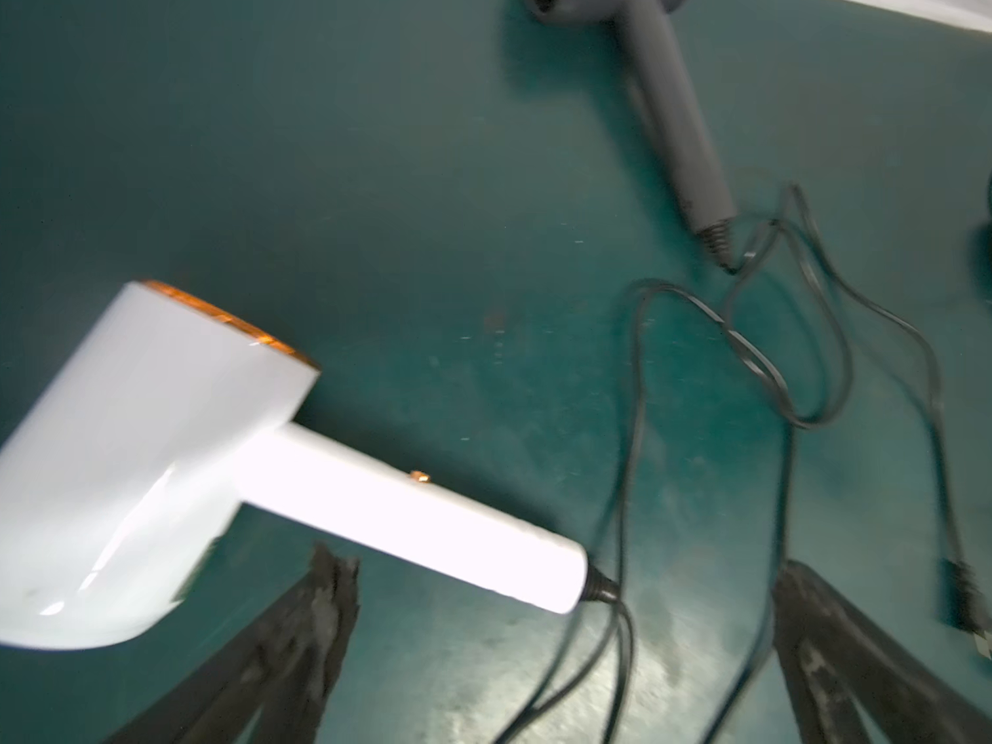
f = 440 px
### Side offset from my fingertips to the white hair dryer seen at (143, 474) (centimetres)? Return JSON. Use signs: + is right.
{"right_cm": -14.0}

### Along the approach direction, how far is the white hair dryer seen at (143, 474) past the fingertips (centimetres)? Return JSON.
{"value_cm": 5.1}

